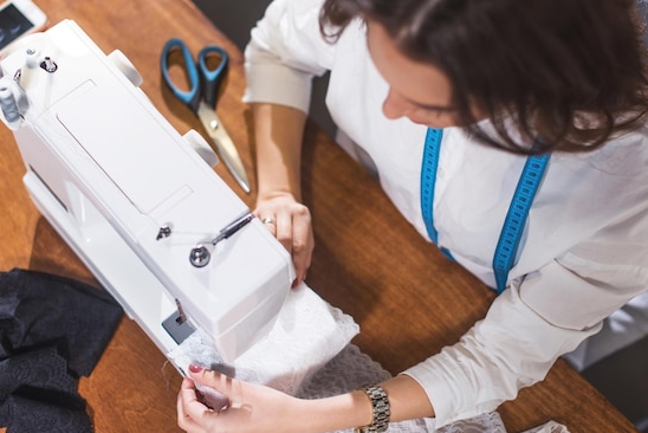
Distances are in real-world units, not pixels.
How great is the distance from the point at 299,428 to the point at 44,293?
1.47 ft

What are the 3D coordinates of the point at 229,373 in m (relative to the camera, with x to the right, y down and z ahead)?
(-0.13, 0.22, 1.17)

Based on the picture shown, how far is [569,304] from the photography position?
1169mm

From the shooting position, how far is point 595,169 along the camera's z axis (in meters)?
1.10

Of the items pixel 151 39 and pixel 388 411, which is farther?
pixel 151 39

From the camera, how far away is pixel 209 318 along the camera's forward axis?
94 centimetres

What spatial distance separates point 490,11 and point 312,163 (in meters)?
0.66

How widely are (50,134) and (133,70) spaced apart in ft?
0.47

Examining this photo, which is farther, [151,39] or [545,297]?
[151,39]

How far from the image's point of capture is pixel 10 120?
1034mm

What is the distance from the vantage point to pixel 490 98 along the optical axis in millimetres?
872

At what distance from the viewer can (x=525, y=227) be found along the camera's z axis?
1.21 metres

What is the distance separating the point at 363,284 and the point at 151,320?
0.34 m

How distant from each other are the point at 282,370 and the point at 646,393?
1.58 meters

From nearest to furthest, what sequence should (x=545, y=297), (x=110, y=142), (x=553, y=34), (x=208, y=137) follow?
1. (x=553, y=34)
2. (x=110, y=142)
3. (x=545, y=297)
4. (x=208, y=137)

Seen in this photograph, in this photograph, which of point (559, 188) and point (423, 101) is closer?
point (423, 101)

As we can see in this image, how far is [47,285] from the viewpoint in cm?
129

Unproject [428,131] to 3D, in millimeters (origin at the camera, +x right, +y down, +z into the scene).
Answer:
(153, -123, 1216)

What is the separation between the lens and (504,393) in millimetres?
1223

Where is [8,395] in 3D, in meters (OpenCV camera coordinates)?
(-0.45, 0.26, 1.20)

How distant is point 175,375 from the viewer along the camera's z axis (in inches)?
49.8

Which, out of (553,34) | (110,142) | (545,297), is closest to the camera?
(553,34)

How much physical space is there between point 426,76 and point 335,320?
45 centimetres
